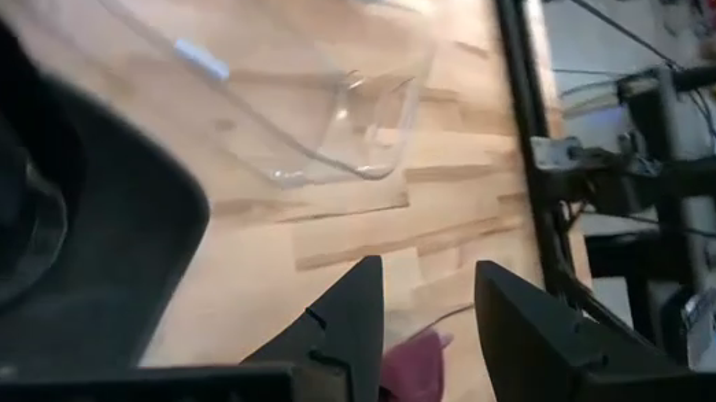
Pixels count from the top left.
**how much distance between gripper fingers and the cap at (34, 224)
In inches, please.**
9.8 in

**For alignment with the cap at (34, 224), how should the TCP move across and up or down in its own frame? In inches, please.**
left 8.3 in, then down 1.6 in

